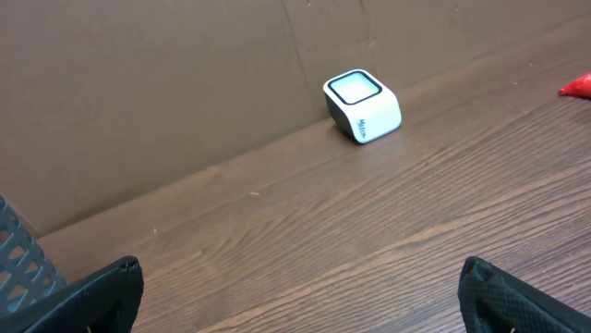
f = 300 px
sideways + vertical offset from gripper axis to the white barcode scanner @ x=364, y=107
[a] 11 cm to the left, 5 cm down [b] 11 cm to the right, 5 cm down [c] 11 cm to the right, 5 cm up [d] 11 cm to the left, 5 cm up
[b]
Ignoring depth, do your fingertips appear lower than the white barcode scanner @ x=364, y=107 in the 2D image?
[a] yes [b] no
[a]
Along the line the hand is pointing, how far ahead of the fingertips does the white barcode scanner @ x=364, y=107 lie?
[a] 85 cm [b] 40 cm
[b]
